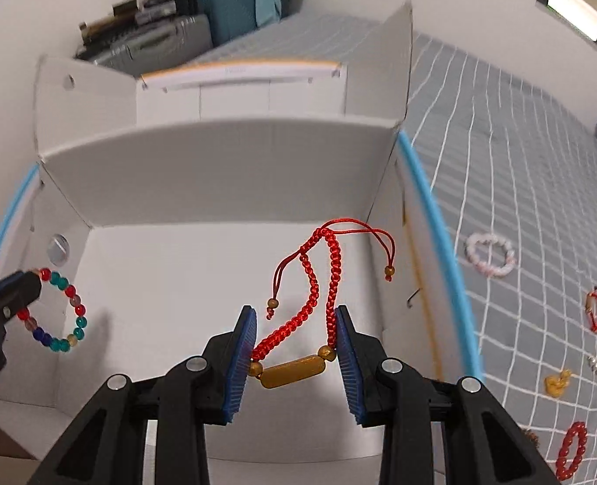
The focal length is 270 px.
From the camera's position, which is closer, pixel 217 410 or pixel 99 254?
pixel 217 410

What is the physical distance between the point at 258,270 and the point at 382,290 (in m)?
0.112

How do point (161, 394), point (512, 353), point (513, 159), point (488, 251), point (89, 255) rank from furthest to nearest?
point (513, 159) → point (488, 251) → point (89, 255) → point (512, 353) → point (161, 394)

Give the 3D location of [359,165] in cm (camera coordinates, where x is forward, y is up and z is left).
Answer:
(21.0, 6.3, -4.9)

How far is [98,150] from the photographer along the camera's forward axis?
17.5cm

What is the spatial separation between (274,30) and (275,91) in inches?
25.21

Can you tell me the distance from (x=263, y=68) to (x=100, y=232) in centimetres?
32.5

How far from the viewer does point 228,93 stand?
0.359 metres

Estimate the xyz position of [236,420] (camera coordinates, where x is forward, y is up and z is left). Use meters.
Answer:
(0.171, -0.136, 0.048)

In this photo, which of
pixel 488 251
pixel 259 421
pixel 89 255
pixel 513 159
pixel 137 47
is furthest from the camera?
pixel 137 47

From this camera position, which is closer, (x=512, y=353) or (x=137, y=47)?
(x=512, y=353)

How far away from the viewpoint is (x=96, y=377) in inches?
6.80

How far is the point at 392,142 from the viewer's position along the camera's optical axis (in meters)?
0.187

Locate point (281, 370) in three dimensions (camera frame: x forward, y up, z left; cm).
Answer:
(10.6, -5.5, 0.7)

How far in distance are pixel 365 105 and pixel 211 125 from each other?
0.183m

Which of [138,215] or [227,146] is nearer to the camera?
[227,146]

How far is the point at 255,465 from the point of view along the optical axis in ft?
0.497

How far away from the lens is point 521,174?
1.241 feet

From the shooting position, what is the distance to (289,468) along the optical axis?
5.94 inches

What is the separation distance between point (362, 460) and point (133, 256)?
0.286 metres

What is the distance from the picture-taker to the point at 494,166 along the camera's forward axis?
1.244ft

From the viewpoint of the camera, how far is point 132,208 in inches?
9.48

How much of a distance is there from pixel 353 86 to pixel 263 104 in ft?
0.448
